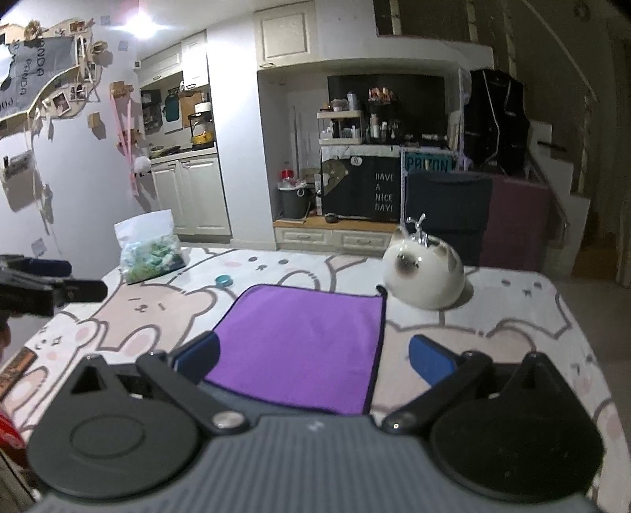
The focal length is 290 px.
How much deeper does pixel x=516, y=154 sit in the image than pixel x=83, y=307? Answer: about 3.1 feet
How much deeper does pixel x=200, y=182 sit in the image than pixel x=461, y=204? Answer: about 4.3 feet
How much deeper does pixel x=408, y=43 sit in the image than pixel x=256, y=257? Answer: about 2.2 feet
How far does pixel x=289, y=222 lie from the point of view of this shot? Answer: about 7.9 feet
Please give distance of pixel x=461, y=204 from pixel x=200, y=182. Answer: about 7.1 feet
